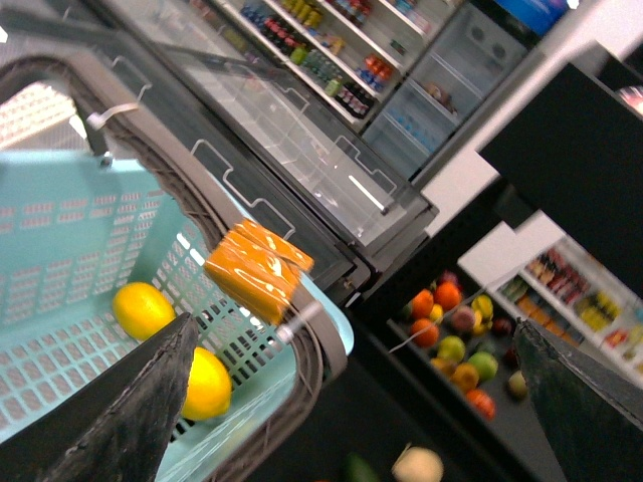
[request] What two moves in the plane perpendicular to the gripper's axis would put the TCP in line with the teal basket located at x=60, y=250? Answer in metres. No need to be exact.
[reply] 0.26m left and 0.13m down
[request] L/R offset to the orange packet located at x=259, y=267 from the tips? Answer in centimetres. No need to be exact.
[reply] 4cm left
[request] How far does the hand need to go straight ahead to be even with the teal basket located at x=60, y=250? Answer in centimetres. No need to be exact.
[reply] 25cm
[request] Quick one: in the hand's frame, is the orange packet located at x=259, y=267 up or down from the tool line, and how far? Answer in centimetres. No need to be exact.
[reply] 4cm down
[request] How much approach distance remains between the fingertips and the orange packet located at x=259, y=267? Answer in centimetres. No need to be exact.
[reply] 9cm
